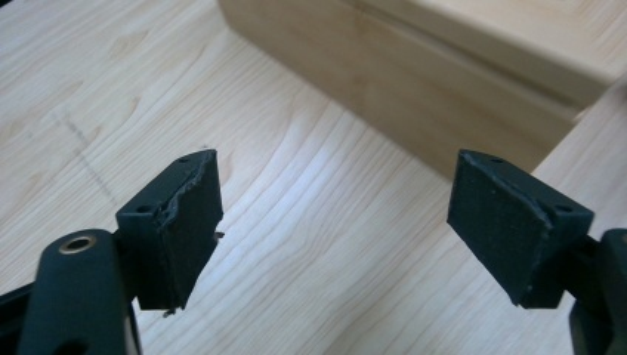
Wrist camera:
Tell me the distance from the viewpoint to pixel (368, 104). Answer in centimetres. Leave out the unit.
17.3
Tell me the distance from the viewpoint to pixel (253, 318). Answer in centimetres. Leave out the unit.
15.1
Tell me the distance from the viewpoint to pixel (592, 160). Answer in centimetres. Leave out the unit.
15.9
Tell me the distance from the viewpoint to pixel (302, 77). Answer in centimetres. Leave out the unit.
21.4
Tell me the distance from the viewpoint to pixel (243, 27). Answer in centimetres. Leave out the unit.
23.2
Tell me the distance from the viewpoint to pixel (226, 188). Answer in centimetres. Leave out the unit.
18.6
